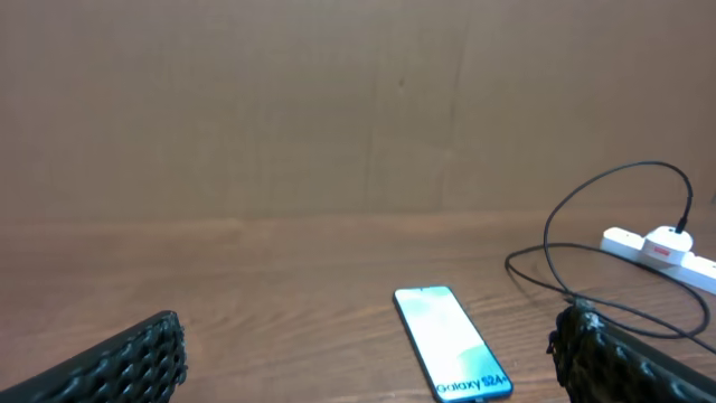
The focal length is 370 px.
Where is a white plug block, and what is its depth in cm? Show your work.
Pixel: (660, 251)
Edge pixels: (657, 268), (673, 229)
Apparent size = √((673 − 657)² + (268 − 229)²) = 42 px
True size ≈ 6.1 cm
Depth = focal length × true size ÷ apparent size = 370 × 6.1 ÷ 42 = 53.7 cm
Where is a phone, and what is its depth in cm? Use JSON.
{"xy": [468, 378], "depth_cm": 34.0}
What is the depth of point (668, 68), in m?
0.683
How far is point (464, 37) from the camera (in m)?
0.589
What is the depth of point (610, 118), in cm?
70.1
